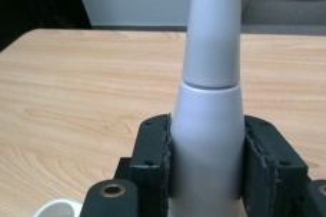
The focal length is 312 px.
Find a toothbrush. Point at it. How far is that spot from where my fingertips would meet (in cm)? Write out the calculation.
Where the fingertips would meet: pixel (201, 138), depth ≈ 11.2 cm
Toothbrush: pixel (207, 93), depth ≈ 8.5 cm
Ahead = object depth − fingertip depth = 8.5 − 11.2 = -2.7 cm
Right of the fingertips ≈ 0.0 cm
Down from the fingertips ≈ -1.4 cm
Distance = √(ahead² + right² + down²) = √((-2.7)² + 0.0² + (-1.4)²) = 3.0 cm
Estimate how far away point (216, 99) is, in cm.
8.5
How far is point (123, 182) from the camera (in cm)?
7.3
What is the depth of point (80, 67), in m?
0.42
